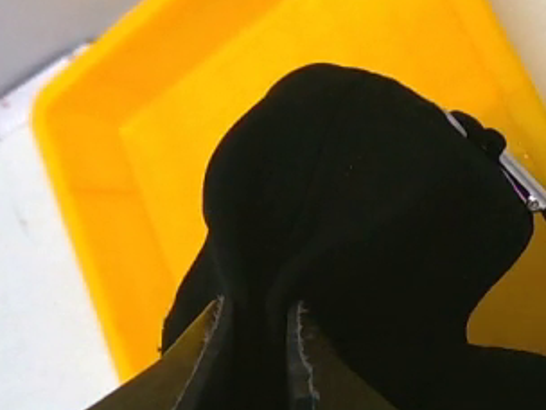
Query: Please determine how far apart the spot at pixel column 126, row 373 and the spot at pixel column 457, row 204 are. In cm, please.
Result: 23.4 cm
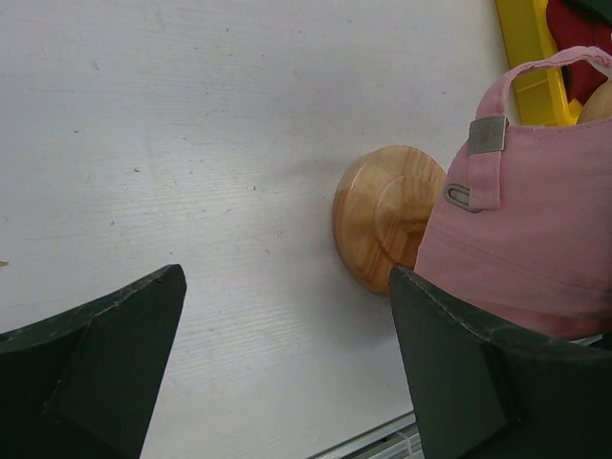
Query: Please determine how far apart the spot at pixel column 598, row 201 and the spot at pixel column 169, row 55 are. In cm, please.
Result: 30.4 cm
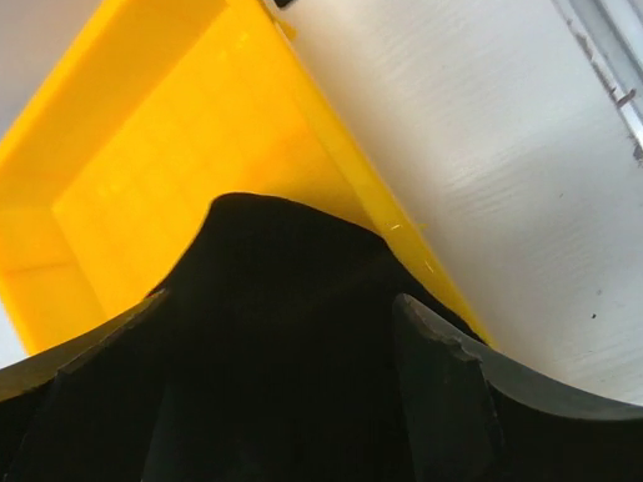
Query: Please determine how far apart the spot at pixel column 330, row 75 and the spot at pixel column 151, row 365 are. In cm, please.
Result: 19.0 cm
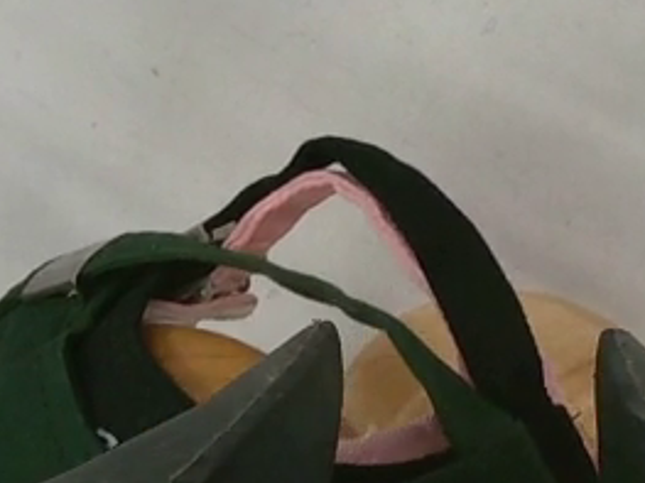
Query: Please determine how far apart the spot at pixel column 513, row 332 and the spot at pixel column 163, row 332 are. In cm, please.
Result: 6.7 cm
